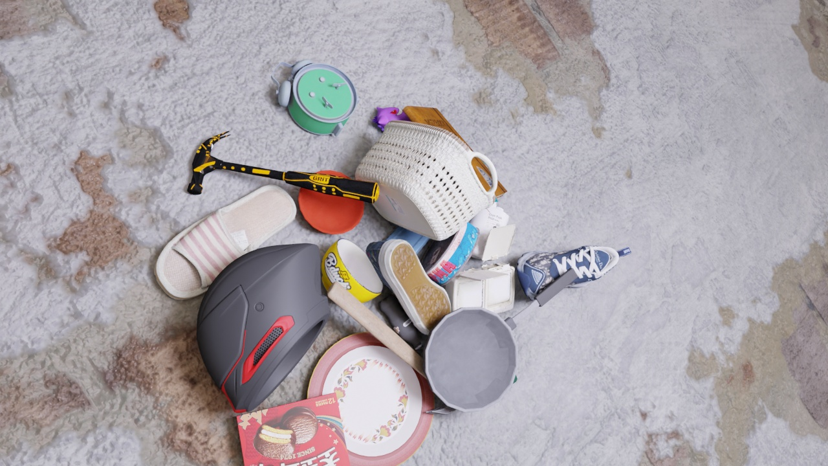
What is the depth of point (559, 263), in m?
1.129
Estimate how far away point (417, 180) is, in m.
0.981
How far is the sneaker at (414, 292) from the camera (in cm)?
103.9
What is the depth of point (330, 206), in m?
1.058
